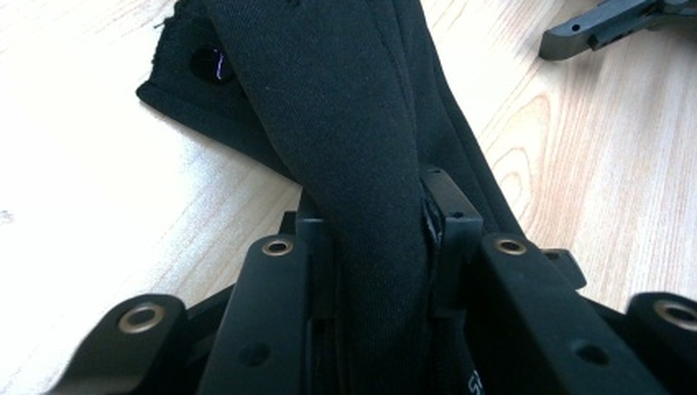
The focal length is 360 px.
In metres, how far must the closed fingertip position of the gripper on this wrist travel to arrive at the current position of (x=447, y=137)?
0.040

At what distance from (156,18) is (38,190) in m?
0.062

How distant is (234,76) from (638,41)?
0.249m

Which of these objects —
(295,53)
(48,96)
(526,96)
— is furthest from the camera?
(526,96)

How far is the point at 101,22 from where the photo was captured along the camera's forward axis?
112 millimetres

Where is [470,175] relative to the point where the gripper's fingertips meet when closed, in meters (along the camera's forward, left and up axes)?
(0.015, -0.034, 0.010)

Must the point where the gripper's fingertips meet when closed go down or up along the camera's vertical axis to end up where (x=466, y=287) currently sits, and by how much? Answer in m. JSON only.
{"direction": "down", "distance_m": 0.019}

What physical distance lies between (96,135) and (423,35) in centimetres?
11.5

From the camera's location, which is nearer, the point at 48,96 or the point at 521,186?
the point at 48,96

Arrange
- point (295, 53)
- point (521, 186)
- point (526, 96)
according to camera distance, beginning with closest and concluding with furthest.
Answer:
point (295, 53)
point (521, 186)
point (526, 96)

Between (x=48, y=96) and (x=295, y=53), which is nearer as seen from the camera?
(x=295, y=53)

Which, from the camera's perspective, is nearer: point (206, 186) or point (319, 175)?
point (319, 175)

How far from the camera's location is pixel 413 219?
0.271 feet

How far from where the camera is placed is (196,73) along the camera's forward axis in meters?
0.101

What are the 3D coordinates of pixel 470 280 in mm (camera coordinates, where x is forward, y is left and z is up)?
(81, -28, -19)

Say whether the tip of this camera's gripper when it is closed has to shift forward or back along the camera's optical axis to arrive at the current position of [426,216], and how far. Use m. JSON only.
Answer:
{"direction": "back", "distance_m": 0.027}

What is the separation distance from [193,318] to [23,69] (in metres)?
0.093

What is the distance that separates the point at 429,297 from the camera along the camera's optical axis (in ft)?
0.277

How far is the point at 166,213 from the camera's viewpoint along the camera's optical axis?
100 mm

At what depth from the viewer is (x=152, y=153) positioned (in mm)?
104

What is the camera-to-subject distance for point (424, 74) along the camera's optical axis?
131 mm

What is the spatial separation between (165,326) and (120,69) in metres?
0.089

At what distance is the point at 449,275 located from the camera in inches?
3.26

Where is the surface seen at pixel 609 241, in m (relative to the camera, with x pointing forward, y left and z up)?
(0.151, -0.111, -0.018)

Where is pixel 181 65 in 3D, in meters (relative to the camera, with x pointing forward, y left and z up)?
(0.109, 0.051, 0.041)

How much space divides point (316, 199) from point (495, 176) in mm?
87

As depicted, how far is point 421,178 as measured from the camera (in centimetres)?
9.9
